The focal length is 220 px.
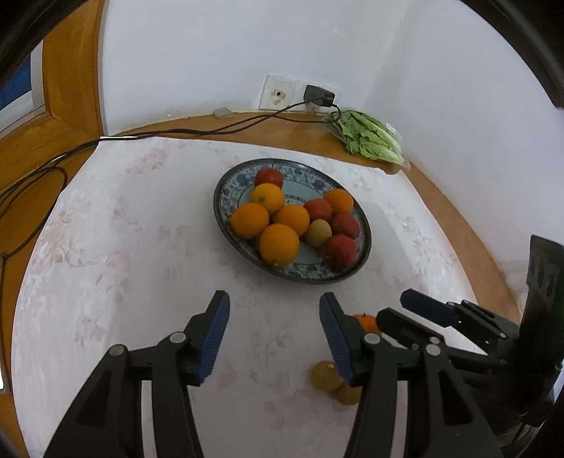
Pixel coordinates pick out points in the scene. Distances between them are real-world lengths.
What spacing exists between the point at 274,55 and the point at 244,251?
0.429 meters

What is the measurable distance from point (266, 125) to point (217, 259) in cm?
32.3

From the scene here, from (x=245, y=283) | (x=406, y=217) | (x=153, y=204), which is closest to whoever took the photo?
(x=245, y=283)

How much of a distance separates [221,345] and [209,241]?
0.093 m

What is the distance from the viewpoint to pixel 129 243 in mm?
165

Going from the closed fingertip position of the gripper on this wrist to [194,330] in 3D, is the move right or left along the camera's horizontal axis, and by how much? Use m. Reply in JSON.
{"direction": "left", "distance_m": 0.032}

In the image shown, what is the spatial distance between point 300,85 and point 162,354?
22.02 inches

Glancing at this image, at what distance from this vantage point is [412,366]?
0.059m

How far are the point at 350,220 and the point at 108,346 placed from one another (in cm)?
24.3

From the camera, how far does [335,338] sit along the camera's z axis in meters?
0.086

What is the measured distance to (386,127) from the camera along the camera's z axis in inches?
17.06

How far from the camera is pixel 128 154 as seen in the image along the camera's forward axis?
0.783 ft

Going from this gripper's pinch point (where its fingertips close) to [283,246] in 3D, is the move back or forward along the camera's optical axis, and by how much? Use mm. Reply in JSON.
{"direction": "forward", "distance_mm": 36}

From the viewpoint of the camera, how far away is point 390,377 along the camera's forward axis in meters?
0.053

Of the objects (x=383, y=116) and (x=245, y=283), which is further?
(x=383, y=116)

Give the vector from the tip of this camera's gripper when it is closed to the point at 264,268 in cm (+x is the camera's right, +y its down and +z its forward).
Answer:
(-0.6, -1.4, 3.5)

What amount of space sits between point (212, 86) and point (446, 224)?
57.7cm

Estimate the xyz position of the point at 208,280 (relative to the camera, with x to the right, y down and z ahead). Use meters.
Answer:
(-0.052, 0.032, 0.168)

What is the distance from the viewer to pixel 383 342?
0.070 m

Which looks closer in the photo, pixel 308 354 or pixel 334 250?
pixel 308 354

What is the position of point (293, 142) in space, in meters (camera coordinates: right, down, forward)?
(0.038, -0.183, 0.370)

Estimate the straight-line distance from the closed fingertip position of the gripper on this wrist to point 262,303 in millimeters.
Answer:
42

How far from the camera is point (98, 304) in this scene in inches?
4.89

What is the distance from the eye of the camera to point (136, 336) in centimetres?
12.3

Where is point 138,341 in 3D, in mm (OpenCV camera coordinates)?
(-96, 73, 121)

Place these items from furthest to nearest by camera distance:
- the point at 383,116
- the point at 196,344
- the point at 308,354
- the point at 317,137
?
the point at 383,116 → the point at 317,137 → the point at 308,354 → the point at 196,344

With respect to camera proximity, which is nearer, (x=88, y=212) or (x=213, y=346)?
(x=213, y=346)
